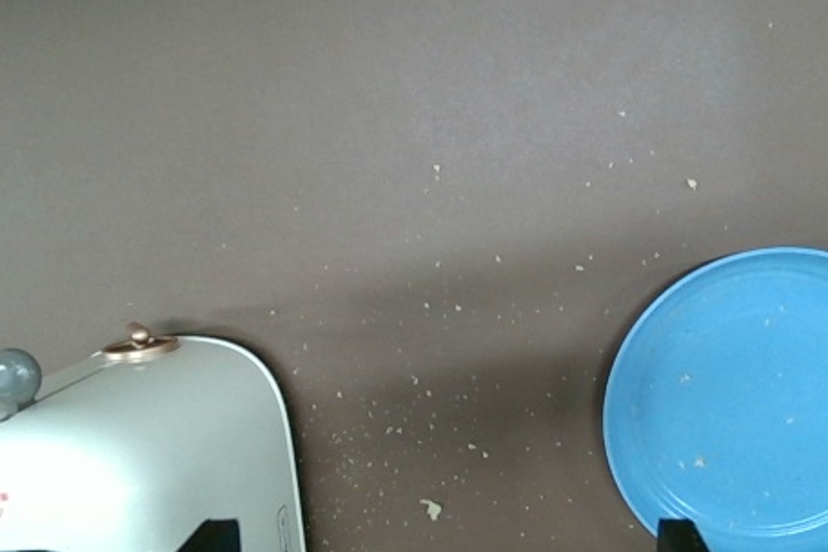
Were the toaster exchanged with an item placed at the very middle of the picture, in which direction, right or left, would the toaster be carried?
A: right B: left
A

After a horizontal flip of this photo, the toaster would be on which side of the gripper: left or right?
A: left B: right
B

